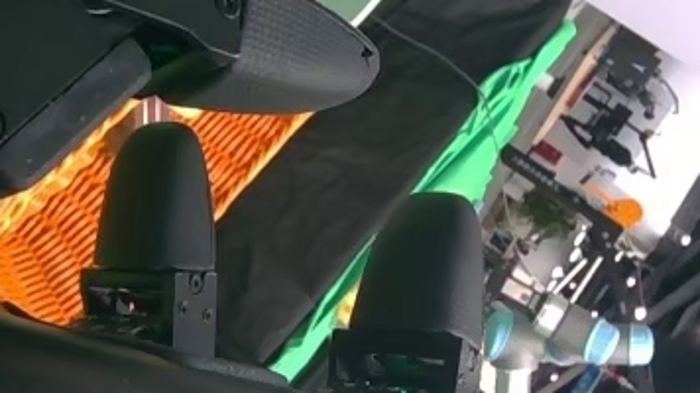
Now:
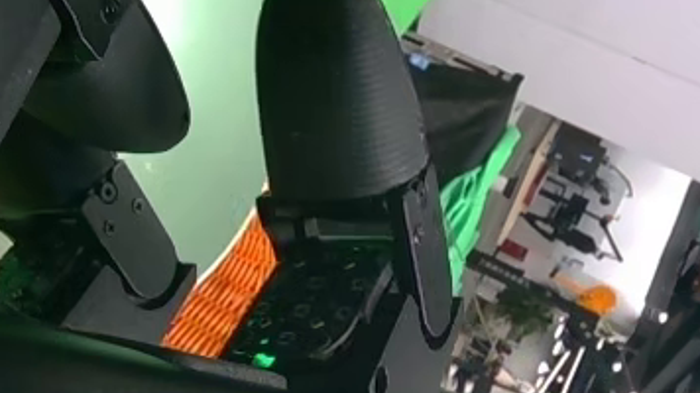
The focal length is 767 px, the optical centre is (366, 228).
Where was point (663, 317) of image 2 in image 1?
[686, 239]
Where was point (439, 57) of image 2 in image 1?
out of view
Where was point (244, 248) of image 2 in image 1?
hidden
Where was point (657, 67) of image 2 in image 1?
out of view
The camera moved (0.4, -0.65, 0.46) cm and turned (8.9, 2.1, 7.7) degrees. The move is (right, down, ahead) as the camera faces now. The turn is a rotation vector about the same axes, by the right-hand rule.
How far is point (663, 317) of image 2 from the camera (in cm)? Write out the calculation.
Same point in image 1: (686, 239)
Lens distortion: small
With the camera's turn undone = (686, 239) rotated by (-8.9, -2.1, -7.7) degrees = (663, 317)
Shift in x = 663 - 663 = 0 px, too small to triangulate
Depth by eye ≈ 520.5 cm
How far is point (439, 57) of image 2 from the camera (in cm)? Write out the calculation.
Same point in image 1: out of view, so can't triangulate
Depth by eye ≈ 126.3 cm
